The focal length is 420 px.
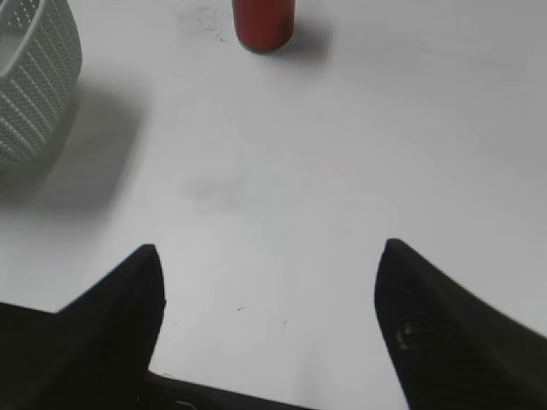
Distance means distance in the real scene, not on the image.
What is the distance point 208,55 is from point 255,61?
4.3 centimetres

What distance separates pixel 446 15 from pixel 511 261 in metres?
0.240

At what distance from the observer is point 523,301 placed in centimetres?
29.5

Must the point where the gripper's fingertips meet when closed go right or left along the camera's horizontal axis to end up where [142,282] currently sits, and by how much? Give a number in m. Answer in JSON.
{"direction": "left", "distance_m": 0.031}

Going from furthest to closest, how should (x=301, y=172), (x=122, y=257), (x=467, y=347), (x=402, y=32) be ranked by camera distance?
1. (x=402, y=32)
2. (x=301, y=172)
3. (x=122, y=257)
4. (x=467, y=347)

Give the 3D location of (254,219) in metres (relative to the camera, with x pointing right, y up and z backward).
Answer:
(-0.016, -0.023, -0.319)

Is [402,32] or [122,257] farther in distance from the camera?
[402,32]

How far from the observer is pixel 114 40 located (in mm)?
393

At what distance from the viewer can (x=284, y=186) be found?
0.331 meters

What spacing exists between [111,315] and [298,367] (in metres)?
0.217

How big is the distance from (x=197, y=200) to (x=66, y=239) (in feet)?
0.327

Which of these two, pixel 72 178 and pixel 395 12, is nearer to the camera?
pixel 72 178

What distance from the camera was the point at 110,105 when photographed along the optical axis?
36.3 centimetres

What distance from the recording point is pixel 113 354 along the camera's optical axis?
87 mm

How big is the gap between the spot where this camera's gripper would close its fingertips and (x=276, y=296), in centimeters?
18.2

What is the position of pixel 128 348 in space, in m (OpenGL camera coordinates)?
(-0.033, -0.036, -0.096)

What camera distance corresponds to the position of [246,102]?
1.194 ft

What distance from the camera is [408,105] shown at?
363 mm

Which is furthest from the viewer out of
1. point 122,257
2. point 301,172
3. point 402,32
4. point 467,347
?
point 402,32

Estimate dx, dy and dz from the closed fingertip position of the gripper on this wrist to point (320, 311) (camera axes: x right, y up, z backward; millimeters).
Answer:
(32, -59, -171)

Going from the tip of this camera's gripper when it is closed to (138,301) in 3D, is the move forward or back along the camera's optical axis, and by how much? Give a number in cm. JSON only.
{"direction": "back", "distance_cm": 2.1}

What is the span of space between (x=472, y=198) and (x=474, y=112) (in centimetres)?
8.2

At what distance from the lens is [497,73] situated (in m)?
0.377

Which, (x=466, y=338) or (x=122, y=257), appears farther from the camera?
(x=122, y=257)

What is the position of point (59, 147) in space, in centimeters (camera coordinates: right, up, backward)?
(-17.7, 3.5, -34.6)

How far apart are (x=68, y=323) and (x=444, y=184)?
30.6cm

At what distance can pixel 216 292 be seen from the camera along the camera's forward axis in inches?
11.69
